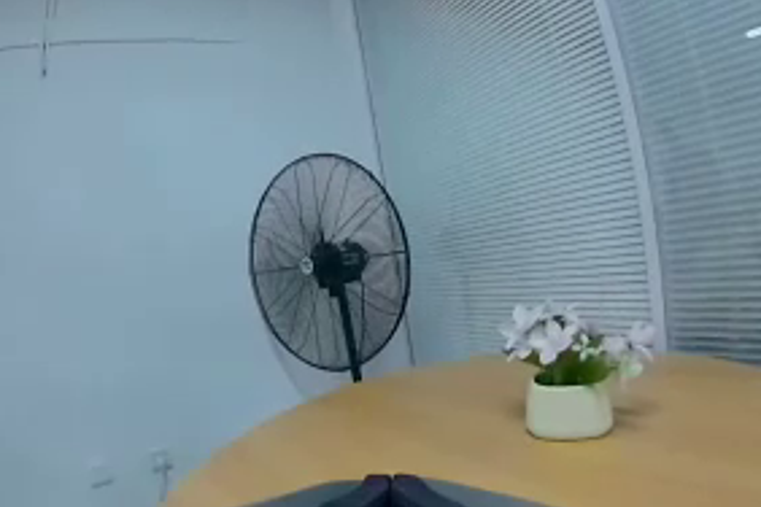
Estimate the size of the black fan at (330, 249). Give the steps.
Actual size ≈ 78.4 cm
Edge pixels: (330, 155), (330, 368)
Size in pixels = 368 − 155 = 213 px
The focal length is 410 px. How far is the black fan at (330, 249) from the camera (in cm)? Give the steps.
Depth = focal length × actual size ÷ size in pixels = 410 × 78.4 ÷ 213 = 150.9 cm
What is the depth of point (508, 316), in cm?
127.7
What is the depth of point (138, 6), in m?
1.463
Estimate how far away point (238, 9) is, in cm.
167.2
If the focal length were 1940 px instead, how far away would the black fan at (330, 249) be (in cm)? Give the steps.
Depth = focal length × actual size ÷ size in pixels = 1940 × 78.4 ÷ 213 = 714.1 cm
